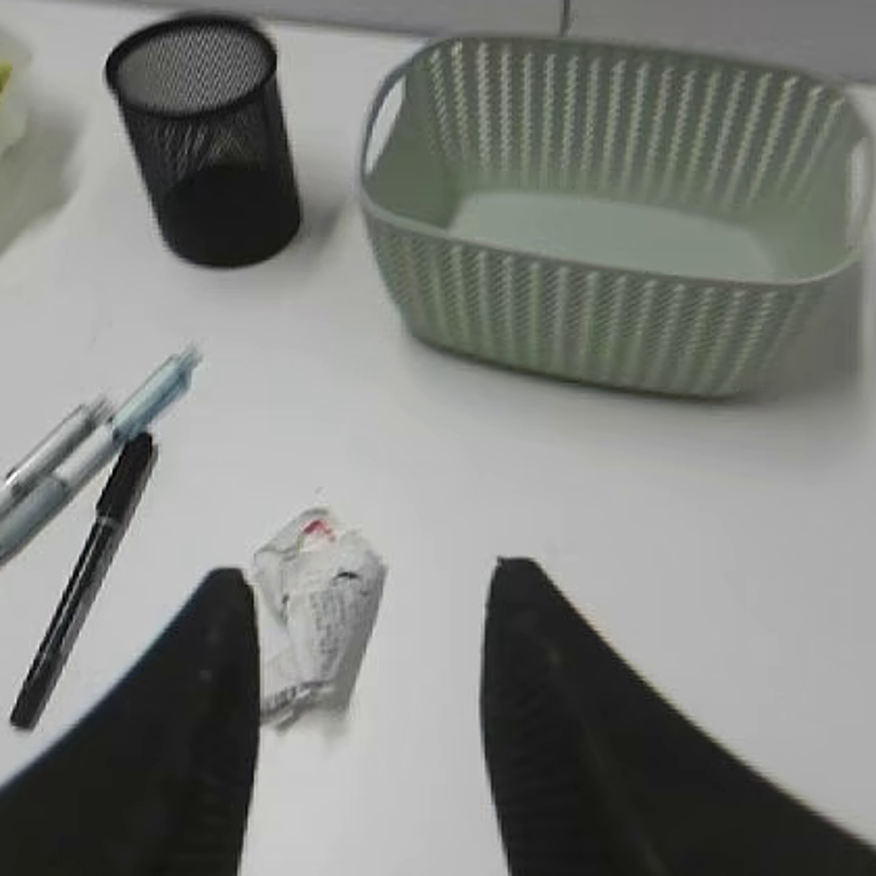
1. From this vantage point, how far off is the basket?
Around 52.6 centimetres.
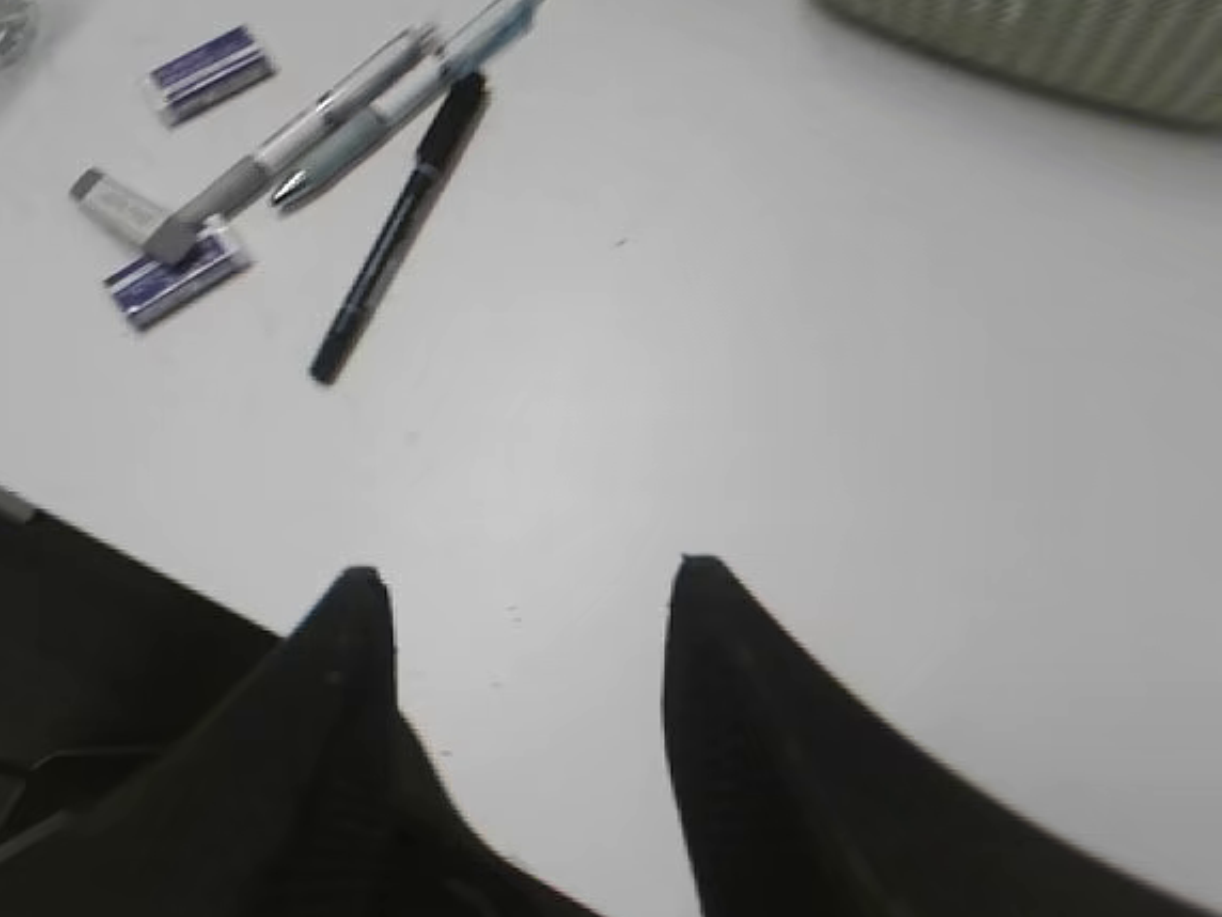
2. From this vantage point, how far off is the pen at (464, 103)?
Around 39.1 centimetres.
